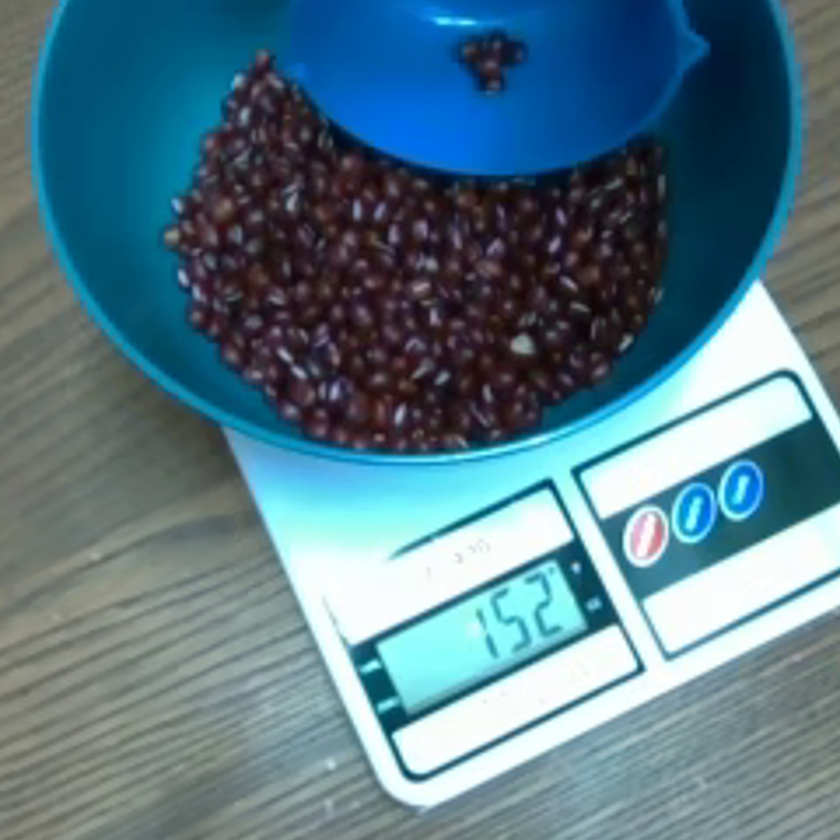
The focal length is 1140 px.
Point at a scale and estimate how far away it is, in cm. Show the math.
Pixel: (530, 586)
Edges: (313, 629), (826, 403)
Size in pixels = sqrt((826 - 313)**2 + (629 - 403)**2) = 561 px
True size ~ 15.1 cm
Depth = focal length * true size / size in pixels = 1140 * 15.1 / 561 = 30.7 cm
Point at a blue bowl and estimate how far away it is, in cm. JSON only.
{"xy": [173, 5], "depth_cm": 28.7}
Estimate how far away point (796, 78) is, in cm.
24.1
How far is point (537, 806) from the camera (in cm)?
29.9
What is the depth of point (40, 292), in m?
0.347
